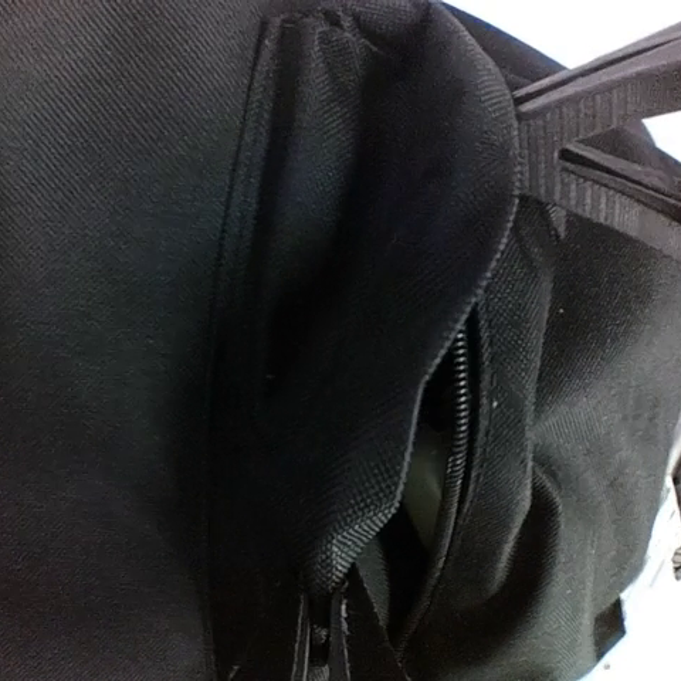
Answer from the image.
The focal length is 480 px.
How far must the end effector move forward until its tips are level with the bag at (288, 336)?
Answer: 3.7 centimetres
In end-effector terms, how much left/right and up/down until the tool tip points at the bag?
Answer: left by 0.9 centimetres, up by 3.8 centimetres
